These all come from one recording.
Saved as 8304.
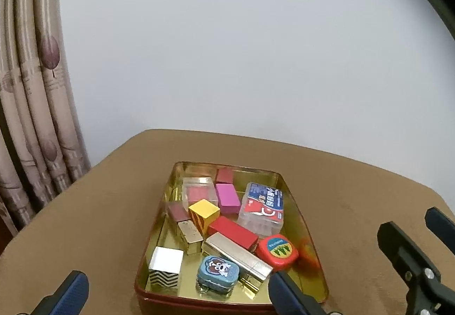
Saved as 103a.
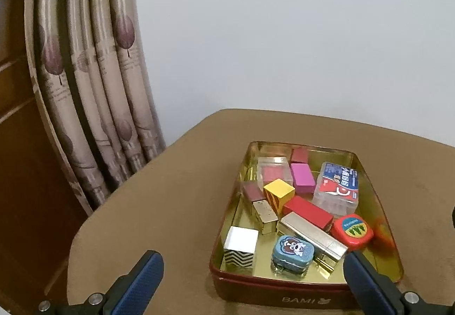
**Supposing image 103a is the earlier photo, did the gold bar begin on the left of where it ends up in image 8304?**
no

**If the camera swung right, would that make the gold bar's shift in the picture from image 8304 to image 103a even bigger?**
no

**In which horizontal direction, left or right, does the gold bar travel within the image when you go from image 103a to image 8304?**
left

